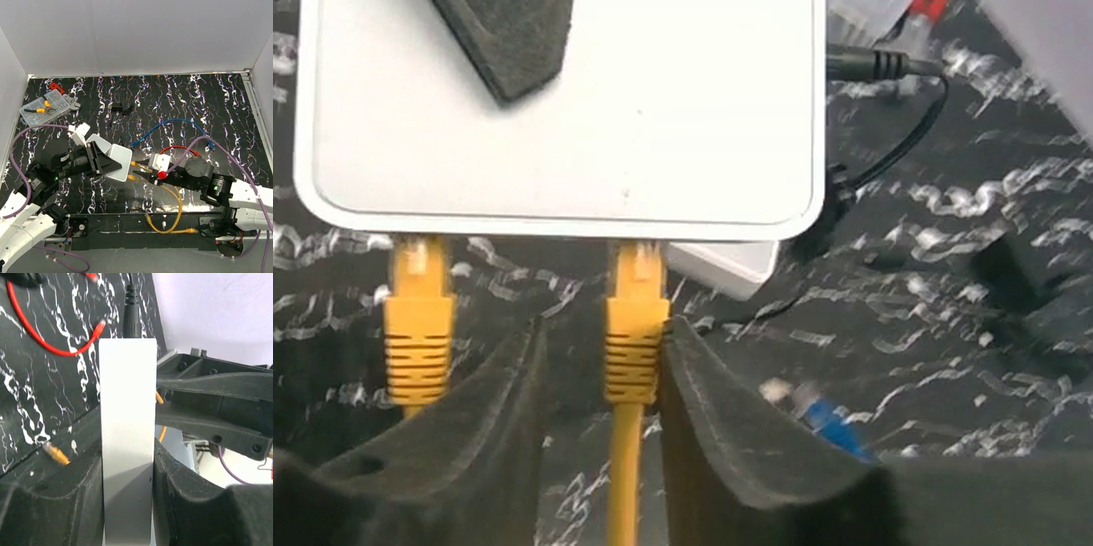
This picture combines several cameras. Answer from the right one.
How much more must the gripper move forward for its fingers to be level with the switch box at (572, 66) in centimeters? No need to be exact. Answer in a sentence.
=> The fingertips would come level with the switch box at (572, 66) after a forward move of 3 centimetres.
